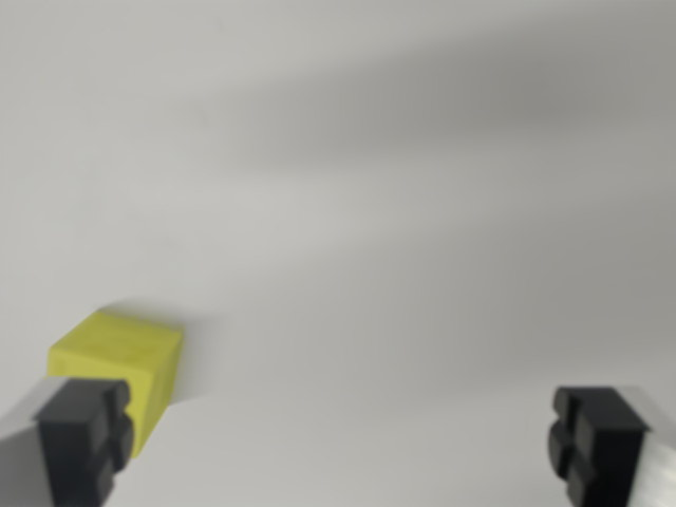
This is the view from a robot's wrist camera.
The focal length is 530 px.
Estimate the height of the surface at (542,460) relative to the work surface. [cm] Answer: 0.0cm
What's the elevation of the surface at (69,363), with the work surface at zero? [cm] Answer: 4.9cm
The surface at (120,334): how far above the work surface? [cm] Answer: 1.9cm
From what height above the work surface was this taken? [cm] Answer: 30.1cm
